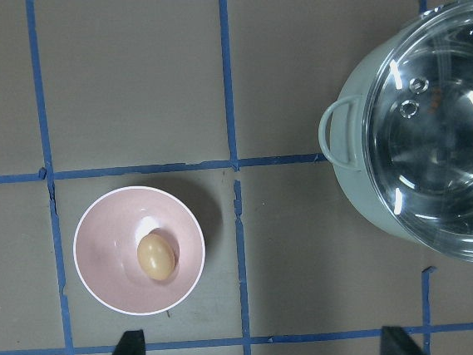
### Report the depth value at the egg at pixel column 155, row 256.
18.4 inches

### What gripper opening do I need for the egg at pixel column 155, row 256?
1.9 inches

